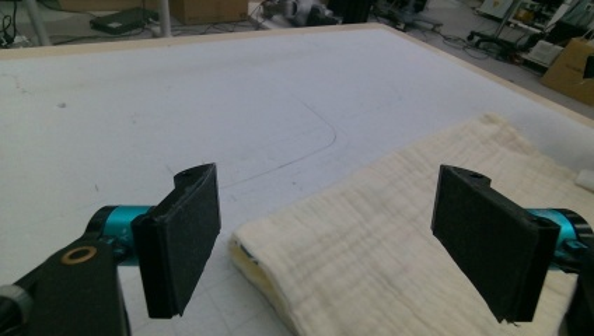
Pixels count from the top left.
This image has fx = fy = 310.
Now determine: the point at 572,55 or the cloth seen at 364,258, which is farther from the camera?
The point at 572,55
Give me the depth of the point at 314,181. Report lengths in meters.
0.222 m
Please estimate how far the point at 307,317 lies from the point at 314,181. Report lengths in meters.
0.097 m
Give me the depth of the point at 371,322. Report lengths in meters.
0.152 m
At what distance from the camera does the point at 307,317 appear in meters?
0.149 m
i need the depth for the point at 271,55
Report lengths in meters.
0.381 m
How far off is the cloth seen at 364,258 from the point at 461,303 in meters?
0.057 m
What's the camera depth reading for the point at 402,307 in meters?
0.161 m
